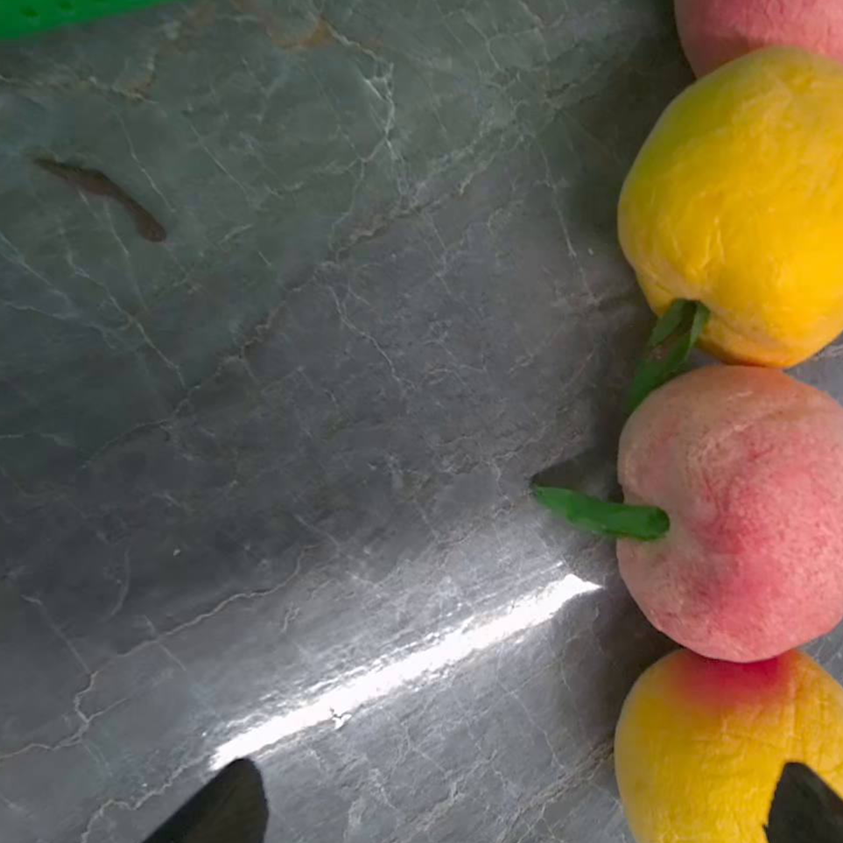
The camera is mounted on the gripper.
(1) In a left-to-right scan of the image, is the pink-red toy peach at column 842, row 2 met before or after the midpoint?
A. after
B. before
Solution: A. after
(2) If grasping right here misses the pink-red toy peach, was the gripper too far to the right or left in the camera view?
A. left
B. right
Solution: A. left
